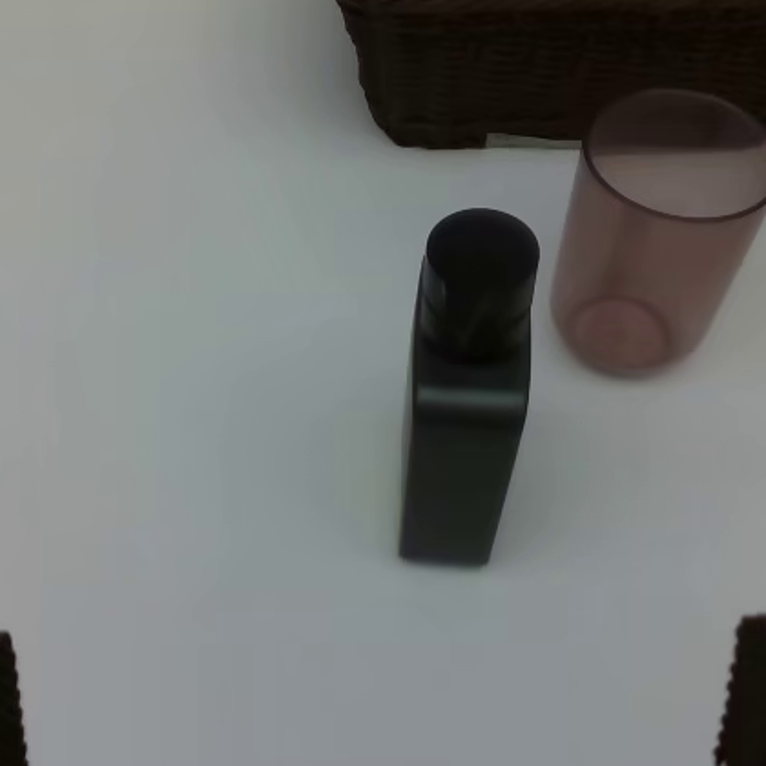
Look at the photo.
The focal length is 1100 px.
### If a scanner moves across this frame right to left, which of the dark pump bottle @ (473, 309) or the mauve cup gets scanned earlier?
the mauve cup

### A point further along the ray from the mauve cup past the dark pump bottle @ (473, 309) lies on which side of the dark pump bottle @ (473, 309), left or right?
left

### Which of the mauve cup or the dark pump bottle @ (473, 309) leaves more empty space between itself and the bottom of the image?
the mauve cup

